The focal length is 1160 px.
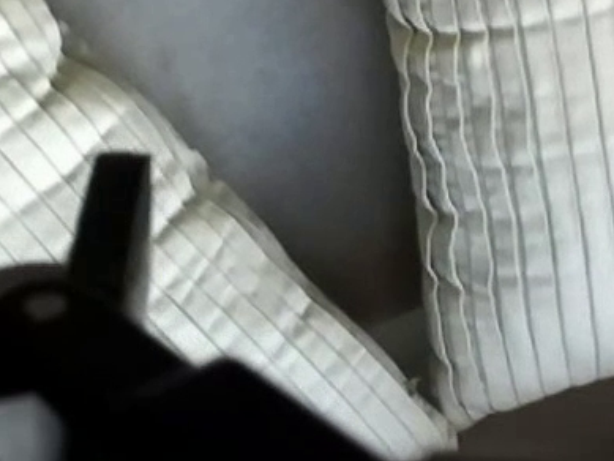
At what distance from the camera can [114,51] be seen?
578 millimetres

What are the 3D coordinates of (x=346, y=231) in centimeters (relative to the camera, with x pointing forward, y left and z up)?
(61.6, -2.0, 0.0)

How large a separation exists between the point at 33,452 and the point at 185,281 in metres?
0.40

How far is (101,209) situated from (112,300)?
1.7 cm

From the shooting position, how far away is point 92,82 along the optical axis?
50.1cm

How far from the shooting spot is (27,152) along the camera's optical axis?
0.48m

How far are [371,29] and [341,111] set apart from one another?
45 millimetres

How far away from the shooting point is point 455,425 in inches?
23.69

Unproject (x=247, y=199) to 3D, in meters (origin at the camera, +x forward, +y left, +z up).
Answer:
(0.602, 0.032, 0.016)

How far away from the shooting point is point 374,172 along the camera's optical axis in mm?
608

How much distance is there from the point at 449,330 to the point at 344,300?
0.07m

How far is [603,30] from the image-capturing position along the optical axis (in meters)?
0.50

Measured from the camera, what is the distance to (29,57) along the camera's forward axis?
48.0 cm

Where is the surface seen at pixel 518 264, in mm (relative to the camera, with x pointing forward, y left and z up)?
(547, -96, -15)

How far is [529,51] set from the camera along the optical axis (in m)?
0.51

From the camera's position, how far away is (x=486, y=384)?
1.890 ft
